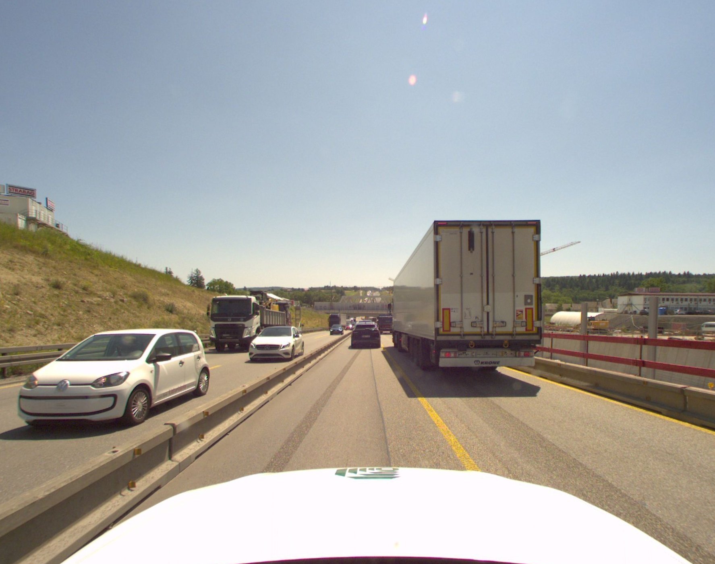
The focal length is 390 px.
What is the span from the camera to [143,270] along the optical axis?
135 ft

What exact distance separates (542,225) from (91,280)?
3053cm

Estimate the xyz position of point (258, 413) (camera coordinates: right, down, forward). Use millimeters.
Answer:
(-1671, 2205, 6466)

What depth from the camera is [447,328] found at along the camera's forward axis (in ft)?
29.7

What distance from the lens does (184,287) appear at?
47380mm

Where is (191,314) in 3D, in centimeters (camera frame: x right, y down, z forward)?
(-1575, 318, 3735)

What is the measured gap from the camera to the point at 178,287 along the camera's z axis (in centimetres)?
4447

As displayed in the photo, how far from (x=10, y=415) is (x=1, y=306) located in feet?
50.4

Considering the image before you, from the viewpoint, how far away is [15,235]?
89.0 feet

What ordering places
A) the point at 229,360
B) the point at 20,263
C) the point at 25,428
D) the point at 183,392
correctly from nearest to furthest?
the point at 25,428
the point at 183,392
the point at 229,360
the point at 20,263

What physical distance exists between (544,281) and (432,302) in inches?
103

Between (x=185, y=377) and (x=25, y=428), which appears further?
(x=185, y=377)

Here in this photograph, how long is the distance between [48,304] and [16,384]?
1348 cm

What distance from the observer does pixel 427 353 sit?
1150 centimetres

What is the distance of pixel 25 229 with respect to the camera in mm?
29733

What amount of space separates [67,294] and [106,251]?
1536 centimetres

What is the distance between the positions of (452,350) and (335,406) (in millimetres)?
3586

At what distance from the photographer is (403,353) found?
19.1 meters

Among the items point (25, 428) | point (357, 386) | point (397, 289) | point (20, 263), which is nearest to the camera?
point (25, 428)

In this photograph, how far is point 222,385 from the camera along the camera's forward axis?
31.2ft

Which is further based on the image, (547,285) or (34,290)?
(34,290)

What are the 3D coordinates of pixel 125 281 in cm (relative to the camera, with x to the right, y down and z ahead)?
(-1993, 2, 3402)

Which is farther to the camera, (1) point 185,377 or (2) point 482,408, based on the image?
(1) point 185,377
